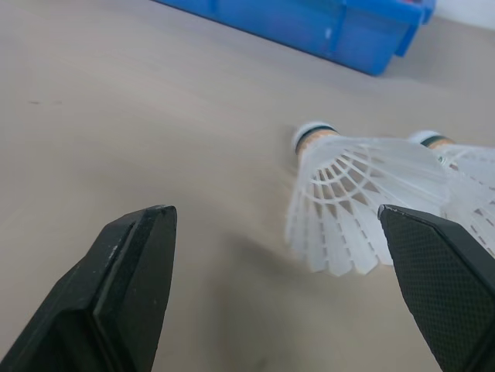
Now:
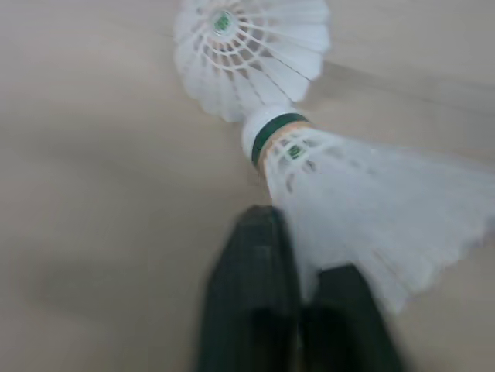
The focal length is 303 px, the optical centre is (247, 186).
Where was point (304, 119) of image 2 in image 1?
moved
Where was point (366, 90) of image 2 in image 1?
out of view
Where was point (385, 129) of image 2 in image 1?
out of view
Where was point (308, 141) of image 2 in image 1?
moved
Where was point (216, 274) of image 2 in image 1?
on the gripper
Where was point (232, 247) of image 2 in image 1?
on the gripper
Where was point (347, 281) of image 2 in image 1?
on the gripper
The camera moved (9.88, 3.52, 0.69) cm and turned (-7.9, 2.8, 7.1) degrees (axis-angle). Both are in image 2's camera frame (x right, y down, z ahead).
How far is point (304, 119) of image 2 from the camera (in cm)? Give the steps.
In image 1: it moved, so can't triangulate
Estimated depth ≈ 11.7 cm
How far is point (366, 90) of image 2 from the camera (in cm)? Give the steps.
In image 1: out of view, so can't triangulate
Estimated depth ≈ 16.9 cm
